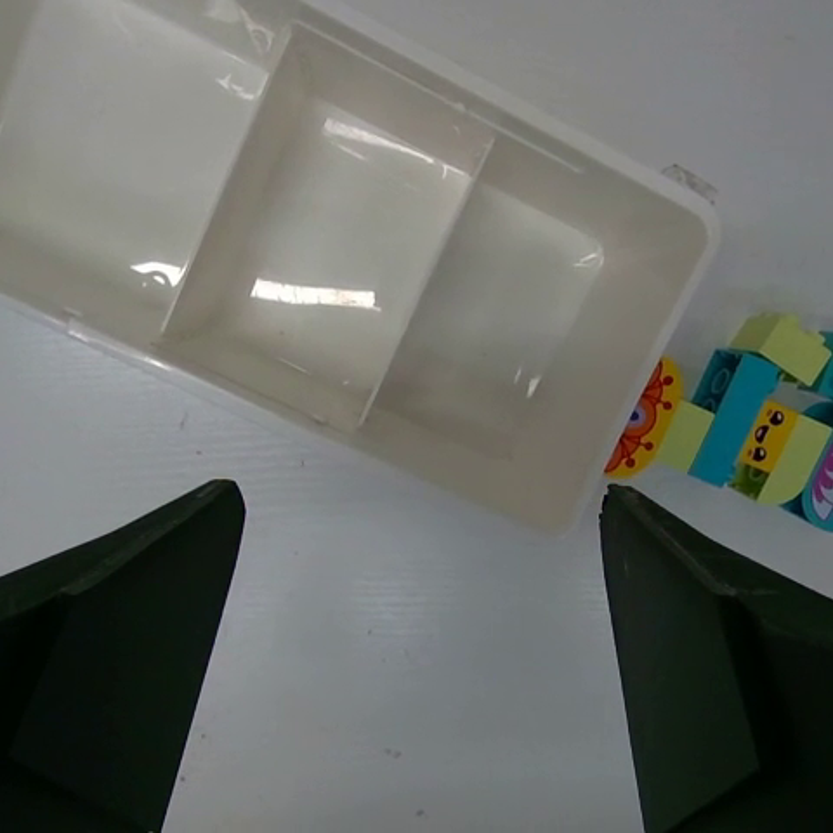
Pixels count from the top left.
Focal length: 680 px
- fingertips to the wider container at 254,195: 8.6 inches.
